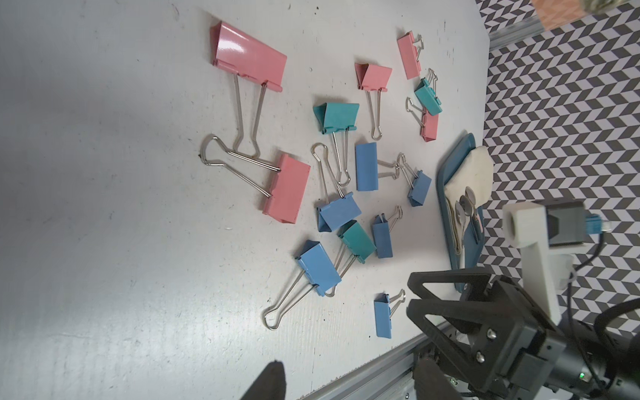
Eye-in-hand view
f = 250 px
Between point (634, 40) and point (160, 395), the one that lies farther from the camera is point (634, 40).
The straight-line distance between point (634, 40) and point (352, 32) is 73.9 centimetres.
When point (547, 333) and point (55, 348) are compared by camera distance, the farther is point (547, 333).
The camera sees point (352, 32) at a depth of 30.1 centimetres.
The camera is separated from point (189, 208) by 18.0 centimetres.
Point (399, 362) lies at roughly 38.4 centimetres from the camera.
